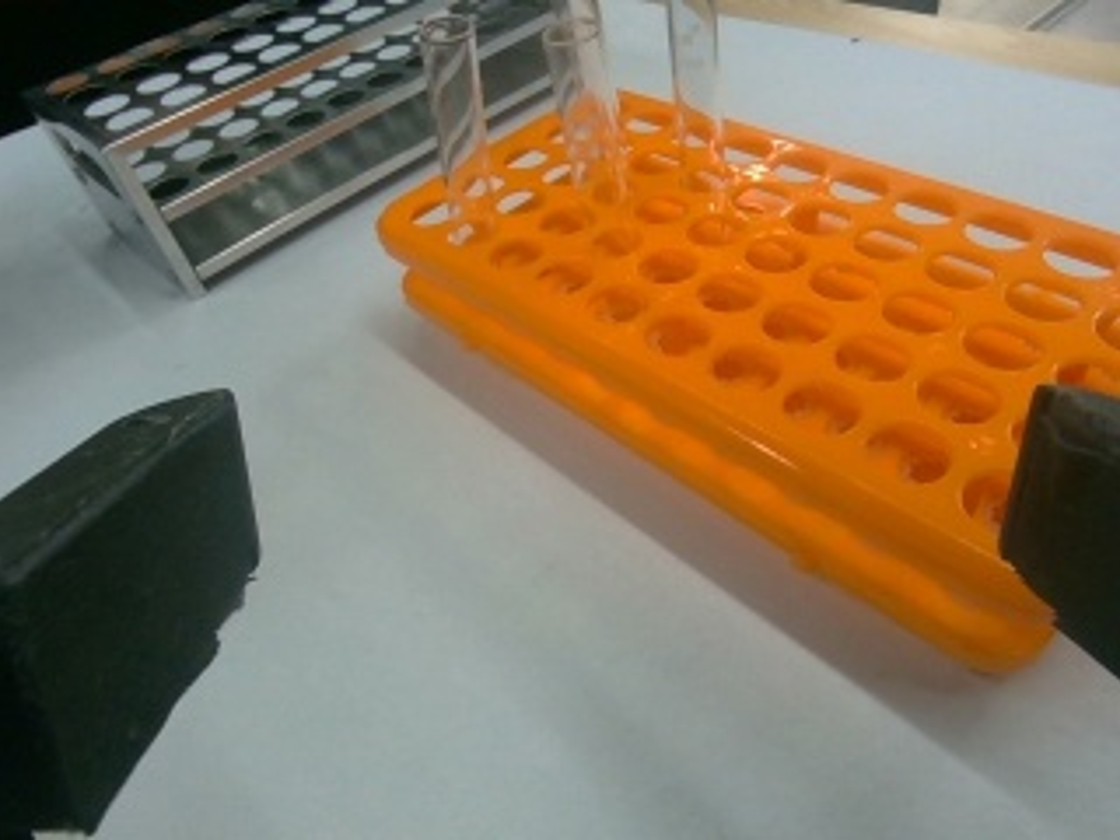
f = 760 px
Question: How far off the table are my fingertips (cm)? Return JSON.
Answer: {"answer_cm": 9.8}

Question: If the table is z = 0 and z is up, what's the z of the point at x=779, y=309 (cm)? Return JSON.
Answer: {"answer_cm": 4.8}

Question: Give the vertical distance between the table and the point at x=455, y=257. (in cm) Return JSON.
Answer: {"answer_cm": 4.7}

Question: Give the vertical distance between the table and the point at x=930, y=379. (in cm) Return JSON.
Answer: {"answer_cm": 4.8}

